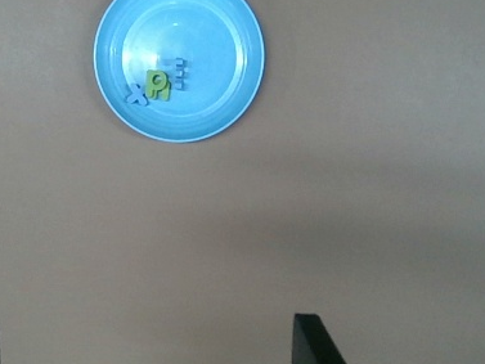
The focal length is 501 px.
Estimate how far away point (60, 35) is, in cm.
60.2
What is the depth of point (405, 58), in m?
0.606
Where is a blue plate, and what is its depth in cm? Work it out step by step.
Location: (211, 33)
Edges: (92, 55), (266, 55)
Size in pixels = 266 − 92 = 174 px
Physical size ≈ 20.2 cm
Distance from the camera = focal length × physical size / size in pixels = 501 × 20.2 / 174 = 58.2 cm
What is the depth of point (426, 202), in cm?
62.6
